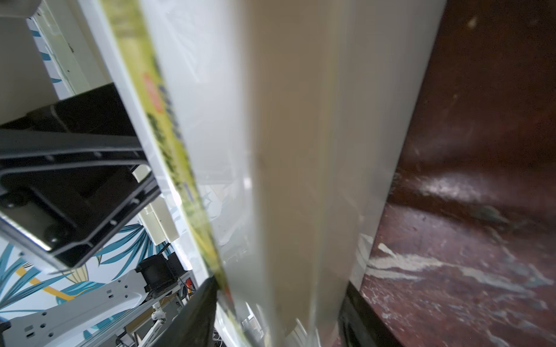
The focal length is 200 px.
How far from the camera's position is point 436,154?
8.8cm

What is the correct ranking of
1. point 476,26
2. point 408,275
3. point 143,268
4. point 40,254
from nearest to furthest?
point 476,26
point 40,254
point 408,275
point 143,268

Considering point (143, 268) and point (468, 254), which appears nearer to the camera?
point (468, 254)

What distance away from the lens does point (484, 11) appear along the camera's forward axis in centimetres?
6.4

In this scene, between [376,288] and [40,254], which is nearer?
[40,254]

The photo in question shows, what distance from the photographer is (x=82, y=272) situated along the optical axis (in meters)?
0.551

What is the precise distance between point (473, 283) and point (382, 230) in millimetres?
43

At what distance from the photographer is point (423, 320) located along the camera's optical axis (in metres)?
0.128

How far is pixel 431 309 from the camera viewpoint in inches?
4.76

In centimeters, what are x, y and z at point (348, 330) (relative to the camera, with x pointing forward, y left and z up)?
(7.7, -2.7, -5.6)

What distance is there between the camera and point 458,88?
0.075 m

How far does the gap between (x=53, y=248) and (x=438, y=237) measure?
0.185 m

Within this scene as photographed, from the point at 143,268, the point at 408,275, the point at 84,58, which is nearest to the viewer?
the point at 408,275

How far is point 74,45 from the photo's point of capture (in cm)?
23.4

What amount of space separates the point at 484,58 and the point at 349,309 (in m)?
0.095

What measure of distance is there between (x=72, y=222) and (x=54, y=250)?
0.013 meters

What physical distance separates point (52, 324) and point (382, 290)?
19.83 inches

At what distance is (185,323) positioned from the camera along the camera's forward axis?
0.215ft

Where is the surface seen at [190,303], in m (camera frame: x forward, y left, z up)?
(0.075, 0.033, -0.046)

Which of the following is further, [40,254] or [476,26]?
[40,254]

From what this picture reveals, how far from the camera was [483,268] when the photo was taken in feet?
0.307

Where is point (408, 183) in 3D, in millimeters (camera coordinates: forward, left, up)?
(101, -65, -5)

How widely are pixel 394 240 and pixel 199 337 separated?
0.110m
